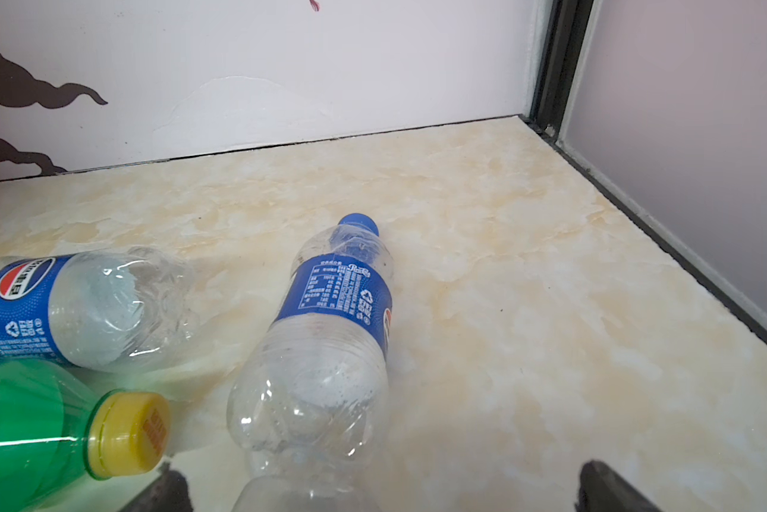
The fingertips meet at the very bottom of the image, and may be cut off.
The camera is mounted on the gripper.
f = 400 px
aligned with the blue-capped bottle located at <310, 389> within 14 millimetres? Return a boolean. False
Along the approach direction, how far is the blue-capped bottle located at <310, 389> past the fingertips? 0.051 metres.
